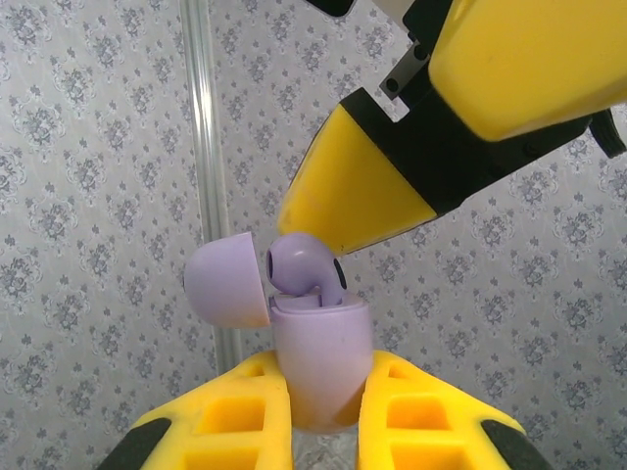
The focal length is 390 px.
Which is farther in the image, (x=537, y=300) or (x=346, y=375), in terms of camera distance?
(x=537, y=300)

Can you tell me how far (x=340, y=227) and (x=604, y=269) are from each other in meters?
0.590

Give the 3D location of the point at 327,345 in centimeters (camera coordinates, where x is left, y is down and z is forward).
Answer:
(-0.2, 2.1, 7.3)

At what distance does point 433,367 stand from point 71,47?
0.770 metres

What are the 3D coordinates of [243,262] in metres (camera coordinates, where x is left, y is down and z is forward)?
(0.014, 0.005, 0.074)

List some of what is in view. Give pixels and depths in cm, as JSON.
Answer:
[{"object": "aluminium corner post", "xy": [201, 147], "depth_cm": 78.2}, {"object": "lilac stemmed earbud", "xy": [302, 266], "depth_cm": 8.4}, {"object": "lilac plastic charging case", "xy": [323, 329], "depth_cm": 7.2}]

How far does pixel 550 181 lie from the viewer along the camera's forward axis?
0.570 meters

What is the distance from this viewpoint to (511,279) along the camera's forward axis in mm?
608

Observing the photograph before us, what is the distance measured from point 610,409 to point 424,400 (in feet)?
2.288

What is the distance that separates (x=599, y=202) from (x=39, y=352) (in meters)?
0.805

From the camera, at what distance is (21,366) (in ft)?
1.600

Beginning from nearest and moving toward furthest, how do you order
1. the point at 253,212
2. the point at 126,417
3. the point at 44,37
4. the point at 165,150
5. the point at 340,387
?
the point at 340,387
the point at 44,37
the point at 126,417
the point at 165,150
the point at 253,212

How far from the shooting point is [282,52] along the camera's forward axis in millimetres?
715

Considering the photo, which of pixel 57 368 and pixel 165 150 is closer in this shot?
pixel 57 368

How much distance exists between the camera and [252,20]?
0.729 metres

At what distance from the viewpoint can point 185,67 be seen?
0.765 m

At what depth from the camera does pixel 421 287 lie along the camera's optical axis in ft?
2.189

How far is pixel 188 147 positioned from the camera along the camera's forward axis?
770mm
